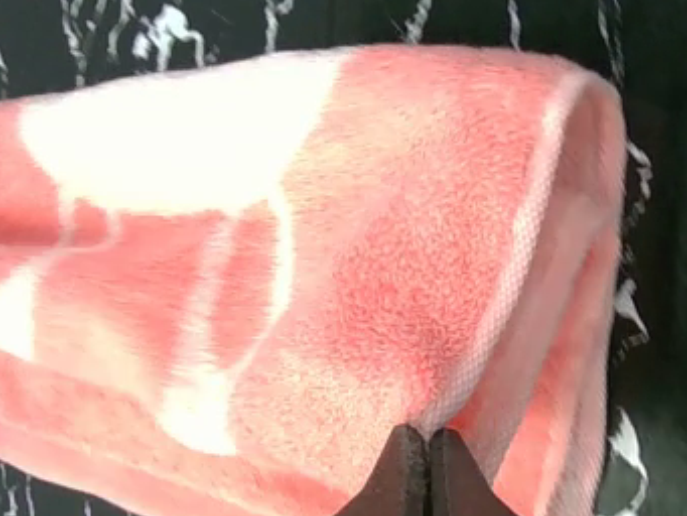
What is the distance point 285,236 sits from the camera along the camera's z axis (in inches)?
7.47

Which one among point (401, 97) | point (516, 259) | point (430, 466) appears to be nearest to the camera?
point (430, 466)

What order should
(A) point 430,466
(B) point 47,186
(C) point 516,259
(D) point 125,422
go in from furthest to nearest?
(D) point 125,422 > (B) point 47,186 > (C) point 516,259 > (A) point 430,466

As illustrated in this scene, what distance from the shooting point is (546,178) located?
5.92 inches

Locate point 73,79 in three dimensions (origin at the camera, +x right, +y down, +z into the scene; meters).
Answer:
(-0.092, -0.061, 0.293)

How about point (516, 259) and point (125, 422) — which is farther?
point (125, 422)

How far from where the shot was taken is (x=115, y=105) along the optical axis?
0.754 feet

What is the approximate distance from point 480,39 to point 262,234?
0.240 feet

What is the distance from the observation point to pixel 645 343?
17.8 centimetres

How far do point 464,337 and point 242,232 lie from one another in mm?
74

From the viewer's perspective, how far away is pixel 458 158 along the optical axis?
0.526 ft

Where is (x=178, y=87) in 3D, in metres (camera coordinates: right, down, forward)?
(-0.042, -0.044, 0.217)

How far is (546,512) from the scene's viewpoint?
17.9 cm

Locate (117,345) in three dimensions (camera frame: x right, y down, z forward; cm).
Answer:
(-5.5, 2.2, 20.1)

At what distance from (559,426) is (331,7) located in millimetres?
130

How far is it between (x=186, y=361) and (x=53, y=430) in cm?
13.1

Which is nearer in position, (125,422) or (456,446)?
(456,446)

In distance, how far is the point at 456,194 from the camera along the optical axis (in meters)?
0.158

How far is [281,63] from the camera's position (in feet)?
0.648

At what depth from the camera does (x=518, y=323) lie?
0.149 metres

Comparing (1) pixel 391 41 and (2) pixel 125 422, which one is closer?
(1) pixel 391 41

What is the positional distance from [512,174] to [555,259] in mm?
19

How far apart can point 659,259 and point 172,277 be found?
0.118 metres
